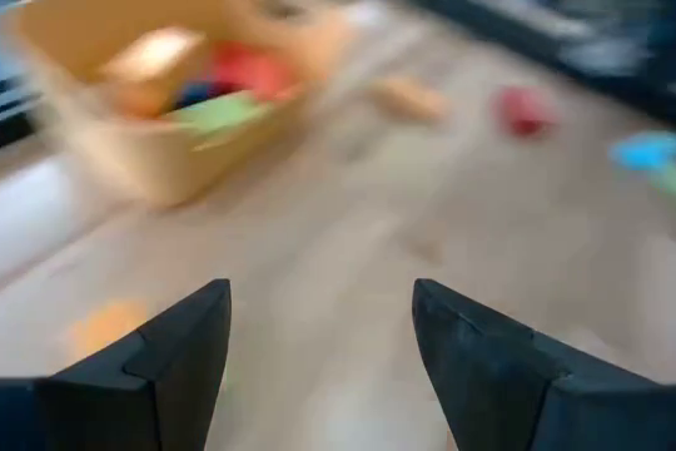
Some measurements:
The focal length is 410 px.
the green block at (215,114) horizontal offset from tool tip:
left: 6.2 cm
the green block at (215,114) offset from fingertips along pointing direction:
19.8 cm
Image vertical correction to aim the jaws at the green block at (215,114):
up
